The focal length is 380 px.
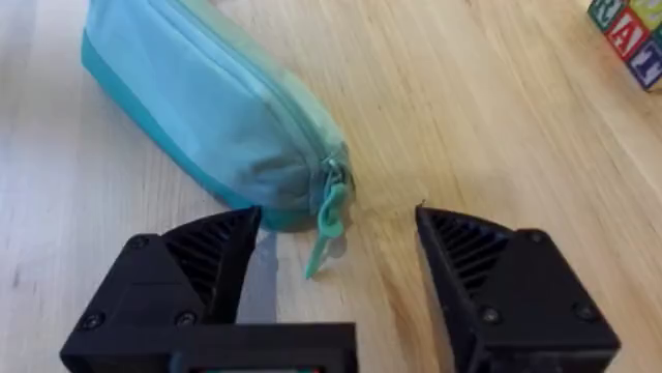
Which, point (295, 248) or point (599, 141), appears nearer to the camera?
point (295, 248)

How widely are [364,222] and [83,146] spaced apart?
0.671 ft

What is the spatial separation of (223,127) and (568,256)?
209 mm

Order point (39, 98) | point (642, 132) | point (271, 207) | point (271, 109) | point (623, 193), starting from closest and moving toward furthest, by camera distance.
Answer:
1. point (271, 109)
2. point (271, 207)
3. point (623, 193)
4. point (642, 132)
5. point (39, 98)

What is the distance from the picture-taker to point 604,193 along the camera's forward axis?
241mm

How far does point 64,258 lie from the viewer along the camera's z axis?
0.230 m

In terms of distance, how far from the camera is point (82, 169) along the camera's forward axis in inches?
10.16

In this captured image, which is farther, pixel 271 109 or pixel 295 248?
pixel 295 248

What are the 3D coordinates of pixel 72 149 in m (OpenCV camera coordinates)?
(-0.184, -0.022, 0.265)

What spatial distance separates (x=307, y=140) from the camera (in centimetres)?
18.3

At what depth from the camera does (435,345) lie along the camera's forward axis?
0.203m

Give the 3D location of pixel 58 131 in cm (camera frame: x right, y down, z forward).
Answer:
(-20.0, -3.6, 27.3)

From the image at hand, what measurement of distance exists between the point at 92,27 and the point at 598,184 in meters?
0.354

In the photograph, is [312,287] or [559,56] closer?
[312,287]

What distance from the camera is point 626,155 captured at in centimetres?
25.3

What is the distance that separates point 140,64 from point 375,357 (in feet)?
0.704

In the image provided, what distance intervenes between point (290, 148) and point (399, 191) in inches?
3.57

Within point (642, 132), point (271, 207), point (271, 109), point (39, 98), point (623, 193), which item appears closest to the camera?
point (271, 109)

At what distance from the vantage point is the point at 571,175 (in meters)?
0.247

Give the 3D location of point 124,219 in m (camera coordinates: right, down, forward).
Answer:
(-0.134, 0.024, 0.241)

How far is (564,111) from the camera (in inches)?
10.64

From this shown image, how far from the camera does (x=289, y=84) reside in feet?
0.631

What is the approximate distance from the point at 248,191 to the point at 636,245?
0.231m
